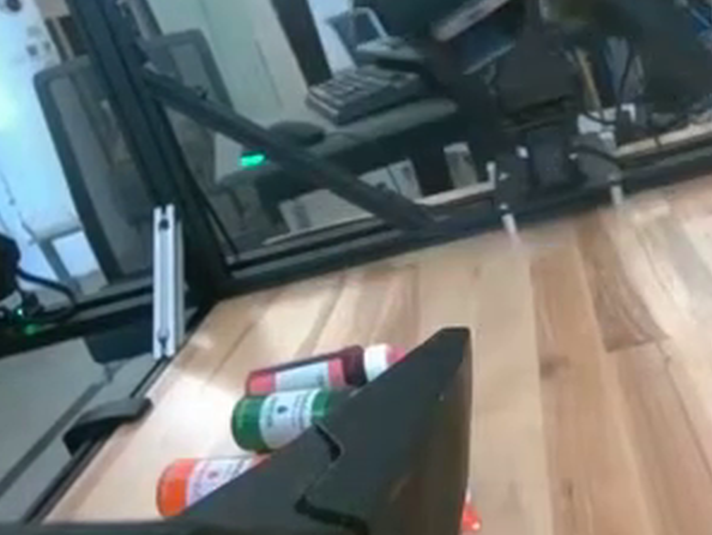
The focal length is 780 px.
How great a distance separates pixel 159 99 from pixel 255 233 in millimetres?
202

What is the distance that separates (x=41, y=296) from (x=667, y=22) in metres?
0.83

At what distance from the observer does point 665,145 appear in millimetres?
749

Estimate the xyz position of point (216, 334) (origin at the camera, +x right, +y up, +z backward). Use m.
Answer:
(-0.119, -0.059, -0.745)

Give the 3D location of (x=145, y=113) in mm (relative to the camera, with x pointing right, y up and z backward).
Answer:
(-187, 142, -764)

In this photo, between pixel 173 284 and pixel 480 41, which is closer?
pixel 480 41

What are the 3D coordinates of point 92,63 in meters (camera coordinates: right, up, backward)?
(-0.229, 0.183, -0.752)

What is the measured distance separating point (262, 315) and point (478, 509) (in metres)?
0.40

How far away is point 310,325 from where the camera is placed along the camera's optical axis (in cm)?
68.6

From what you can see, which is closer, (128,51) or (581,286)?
(581,286)

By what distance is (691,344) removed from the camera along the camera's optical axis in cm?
44.6

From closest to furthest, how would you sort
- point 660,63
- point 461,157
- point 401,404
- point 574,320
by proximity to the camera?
point 401,404, point 660,63, point 574,320, point 461,157

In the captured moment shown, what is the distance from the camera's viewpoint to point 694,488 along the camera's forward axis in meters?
0.34

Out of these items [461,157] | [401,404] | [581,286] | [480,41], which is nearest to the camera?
[401,404]

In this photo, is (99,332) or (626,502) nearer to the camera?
(626,502)

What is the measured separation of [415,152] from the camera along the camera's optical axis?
111.5 centimetres

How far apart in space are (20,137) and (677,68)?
419.3 centimetres

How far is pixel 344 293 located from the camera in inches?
28.96

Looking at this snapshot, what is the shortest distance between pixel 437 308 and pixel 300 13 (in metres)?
4.45

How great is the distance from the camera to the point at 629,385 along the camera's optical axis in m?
0.43

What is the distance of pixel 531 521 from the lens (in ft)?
1.19

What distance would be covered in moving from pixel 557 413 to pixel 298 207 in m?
0.64

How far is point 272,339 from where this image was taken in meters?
0.69
